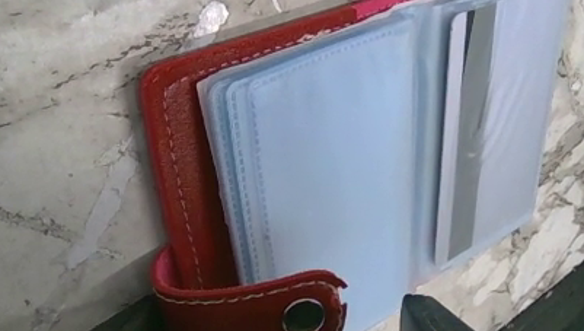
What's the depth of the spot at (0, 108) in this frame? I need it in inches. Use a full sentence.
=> The spot at (0, 108) lies at roughly 4.5 inches from the camera.
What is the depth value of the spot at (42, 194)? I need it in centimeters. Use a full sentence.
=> The distance from the camera to the spot at (42, 194) is 12.3 centimeters.
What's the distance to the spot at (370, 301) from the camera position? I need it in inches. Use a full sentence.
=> From where the picture was taken, the spot at (370, 301) is about 7.5 inches away.
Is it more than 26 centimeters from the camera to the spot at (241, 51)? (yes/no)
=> no
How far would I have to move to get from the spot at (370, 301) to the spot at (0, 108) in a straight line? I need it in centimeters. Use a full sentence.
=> The direct distance between the spot at (370, 301) and the spot at (0, 108) works out to 11.8 centimeters.
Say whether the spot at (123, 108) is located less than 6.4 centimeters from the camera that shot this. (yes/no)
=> no
